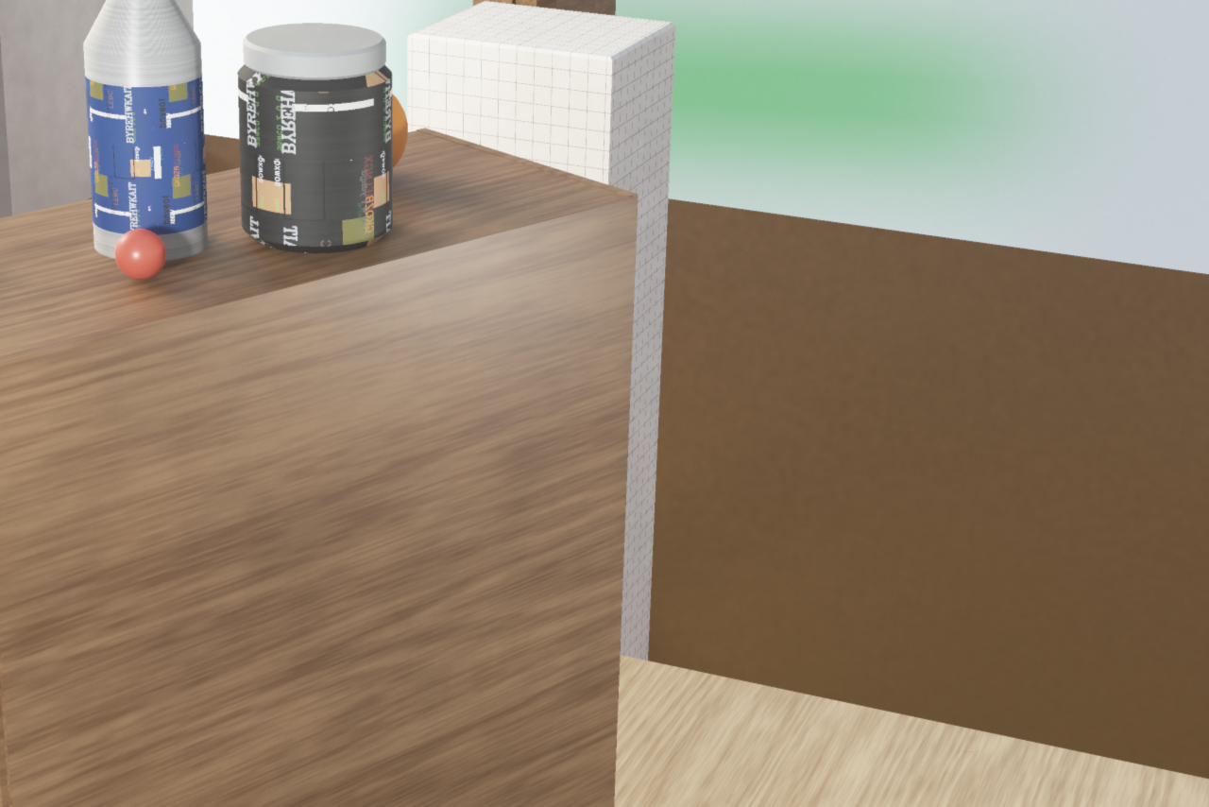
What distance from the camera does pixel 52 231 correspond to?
1273mm

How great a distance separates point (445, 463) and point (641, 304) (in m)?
1.48

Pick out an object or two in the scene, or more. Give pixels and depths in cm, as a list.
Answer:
- ball [140, 254]: 118.4 cm

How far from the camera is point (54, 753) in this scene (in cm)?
117.3

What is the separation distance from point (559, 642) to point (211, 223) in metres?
0.35

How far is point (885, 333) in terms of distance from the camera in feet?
17.15

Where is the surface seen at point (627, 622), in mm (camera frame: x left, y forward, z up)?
(-30, 2944, -285)

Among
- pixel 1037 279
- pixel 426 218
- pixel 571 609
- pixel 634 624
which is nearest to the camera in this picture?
pixel 426 218

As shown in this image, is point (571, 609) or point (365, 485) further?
point (571, 609)

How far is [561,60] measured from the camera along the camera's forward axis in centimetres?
257.0

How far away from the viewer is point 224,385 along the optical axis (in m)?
1.18

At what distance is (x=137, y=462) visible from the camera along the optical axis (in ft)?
3.80

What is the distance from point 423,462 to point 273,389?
0.421 feet

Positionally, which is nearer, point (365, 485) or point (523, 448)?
point (365, 485)

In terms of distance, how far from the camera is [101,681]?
118.1cm

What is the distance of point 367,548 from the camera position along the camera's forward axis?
129.4 centimetres

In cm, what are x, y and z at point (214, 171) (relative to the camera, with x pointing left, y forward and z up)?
(108.6, 628.9, 64.6)

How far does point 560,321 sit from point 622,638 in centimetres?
162.1
